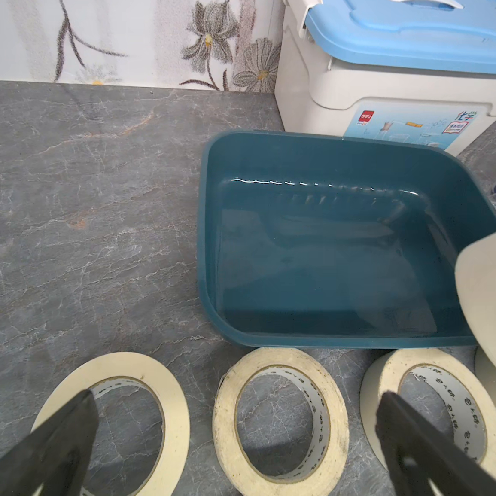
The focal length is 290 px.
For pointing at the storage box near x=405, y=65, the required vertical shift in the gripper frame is up.
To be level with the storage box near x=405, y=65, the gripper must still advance 27.7 centimeters.
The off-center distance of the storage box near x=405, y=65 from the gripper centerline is 17.6 centimeters to the right.
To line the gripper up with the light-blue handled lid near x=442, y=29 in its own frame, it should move 23.6 centimeters to the right and 14.4 centimeters up.
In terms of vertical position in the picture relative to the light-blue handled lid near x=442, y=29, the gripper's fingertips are further down.
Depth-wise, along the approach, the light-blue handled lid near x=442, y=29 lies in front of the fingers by 32.8 centimeters.
